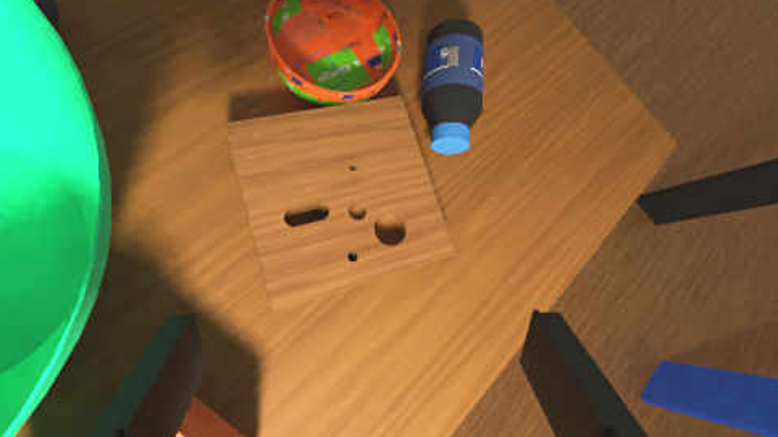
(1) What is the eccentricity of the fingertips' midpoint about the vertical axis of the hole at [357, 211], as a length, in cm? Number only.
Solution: 8
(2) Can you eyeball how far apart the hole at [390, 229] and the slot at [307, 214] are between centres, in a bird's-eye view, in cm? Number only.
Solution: 6
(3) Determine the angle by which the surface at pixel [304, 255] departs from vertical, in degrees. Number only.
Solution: 90
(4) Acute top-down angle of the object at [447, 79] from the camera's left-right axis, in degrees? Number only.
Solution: 85
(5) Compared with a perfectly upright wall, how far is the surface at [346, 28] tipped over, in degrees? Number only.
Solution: 90
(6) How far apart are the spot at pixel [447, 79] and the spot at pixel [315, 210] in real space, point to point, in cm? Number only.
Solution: 14
